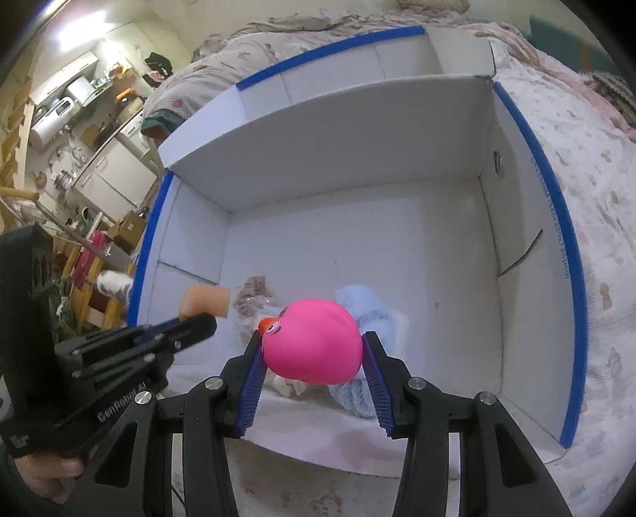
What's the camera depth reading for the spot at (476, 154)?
~6.8 in
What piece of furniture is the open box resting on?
Bed
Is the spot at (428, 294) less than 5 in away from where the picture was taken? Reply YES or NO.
NO
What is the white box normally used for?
It is used for storing or carrying things.
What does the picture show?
A black gripper holds a pink rubber duck over an open white box with blue edges, with a few soft items inside and a kitchen area in the background.
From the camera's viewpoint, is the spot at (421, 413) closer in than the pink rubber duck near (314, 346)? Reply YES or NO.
YES
